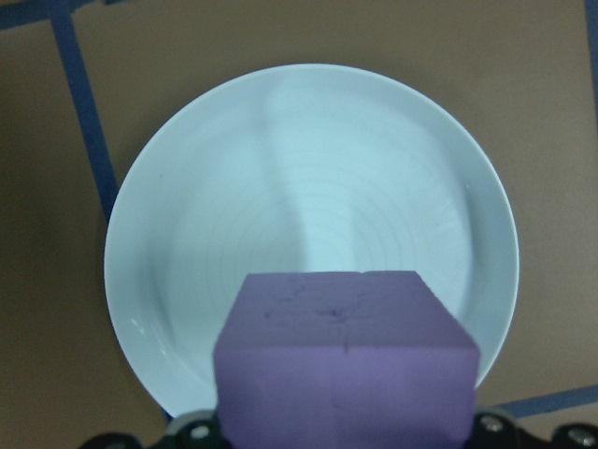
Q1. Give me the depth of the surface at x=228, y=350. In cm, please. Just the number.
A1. 10.6

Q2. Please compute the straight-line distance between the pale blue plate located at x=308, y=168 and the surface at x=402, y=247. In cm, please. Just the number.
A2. 6.6

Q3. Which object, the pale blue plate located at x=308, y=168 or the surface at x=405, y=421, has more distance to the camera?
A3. pale blue plate located at x=308, y=168

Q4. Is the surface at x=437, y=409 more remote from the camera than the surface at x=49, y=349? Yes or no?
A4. no

